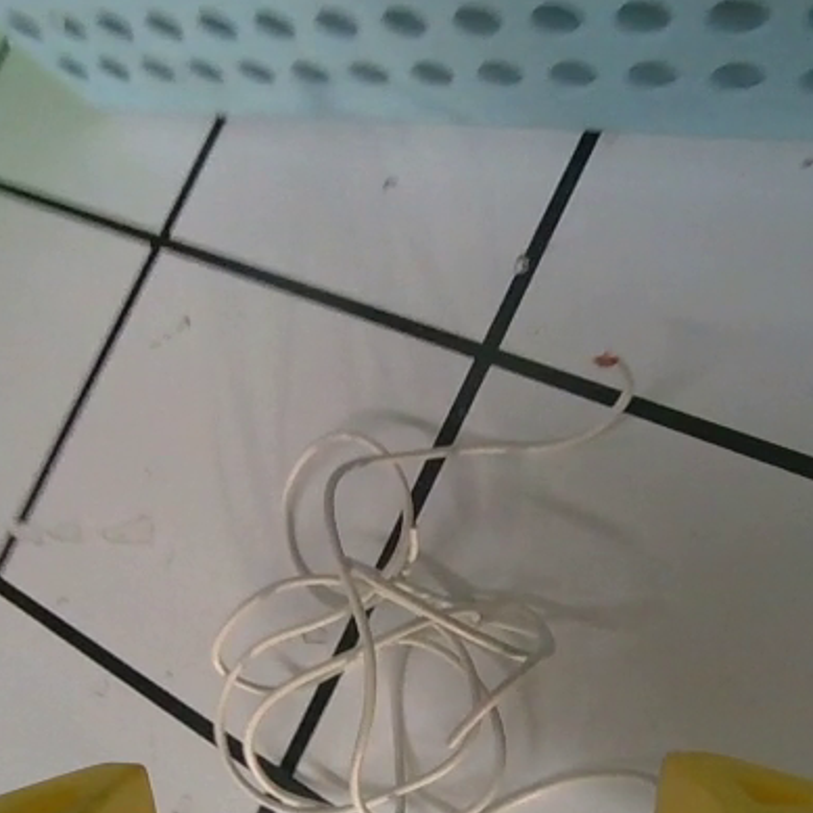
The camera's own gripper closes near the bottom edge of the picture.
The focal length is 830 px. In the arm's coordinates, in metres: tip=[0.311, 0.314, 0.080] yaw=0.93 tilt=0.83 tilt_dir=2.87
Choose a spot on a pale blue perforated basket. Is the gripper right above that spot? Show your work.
Pale blue perforated basket: at (780, 61)
Where the gripper would land: (532, 779)
Gap right in the image: about 0.058 m
Gap up in the image: about 0.115 m
Image right, in the arm's axes = (cos(yaw), sin(yaw)) = (cos(0.93), sin(0.93)) = (0.598, 0.802)
Image up, in the arm's axes = (-sin(yaw), cos(yaw)) = (-0.802, 0.598)
Move = gap right * image right + gap up * image up = 0.058 * (0.598, 0.802) + 0.115 * (-0.802, 0.598) = (-0.058, 0.115) m
Target = tip + move = (0.311, 0.314) + (-0.058, 0.115) = (0.253, 0.429) m
Length of the move = sqrt((-0.058)^2 + 0.115^2) = 0.129 m
Lined up (within 0.02 m)? 0.129 >= 0.02, so no
